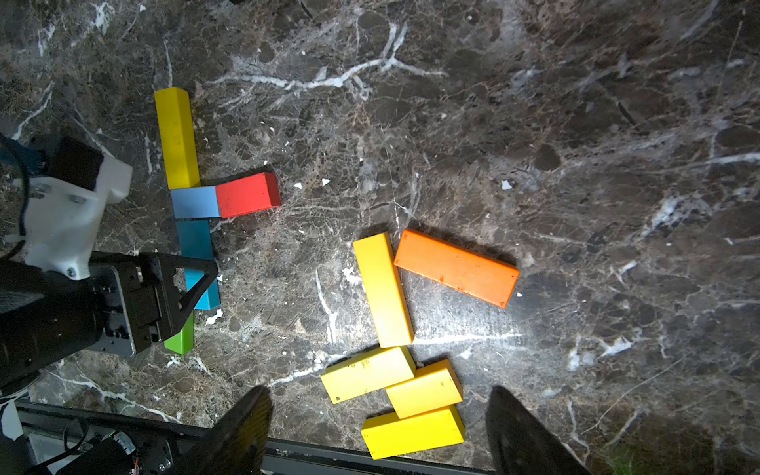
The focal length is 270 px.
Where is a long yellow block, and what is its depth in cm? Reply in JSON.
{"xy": [373, 249], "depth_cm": 21.8}
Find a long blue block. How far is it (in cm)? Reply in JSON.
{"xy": [193, 202], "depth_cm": 26.5}
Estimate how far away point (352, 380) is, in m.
0.243
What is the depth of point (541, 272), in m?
0.196
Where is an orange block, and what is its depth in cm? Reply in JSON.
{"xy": [471, 272], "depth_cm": 19.8}
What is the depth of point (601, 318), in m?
0.189
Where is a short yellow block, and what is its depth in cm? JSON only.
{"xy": [394, 436], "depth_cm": 23.7}
